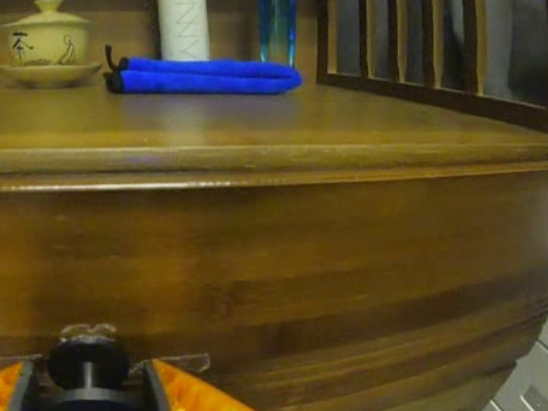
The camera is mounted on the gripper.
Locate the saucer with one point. [50, 77]
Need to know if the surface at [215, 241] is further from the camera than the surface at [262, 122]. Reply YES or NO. NO
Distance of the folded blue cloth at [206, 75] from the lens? 30.9 cm
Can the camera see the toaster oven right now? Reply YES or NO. NO
